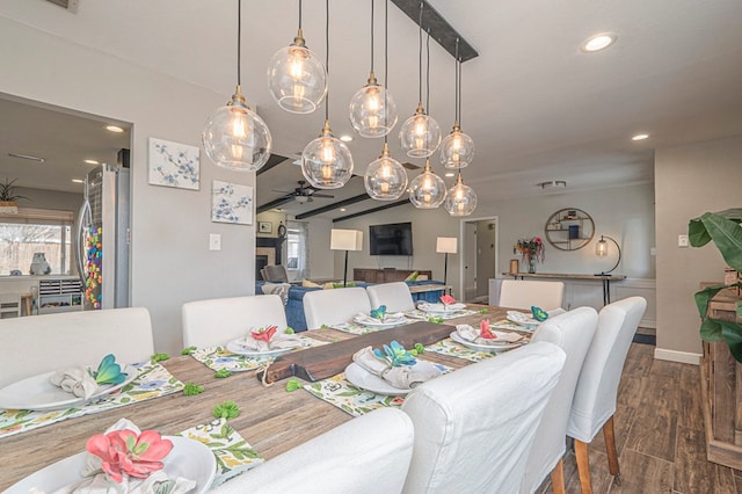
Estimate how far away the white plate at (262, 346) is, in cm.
133.9
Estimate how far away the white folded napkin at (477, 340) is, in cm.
153.1
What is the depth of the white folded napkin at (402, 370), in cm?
108.5
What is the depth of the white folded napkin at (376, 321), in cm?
197.3
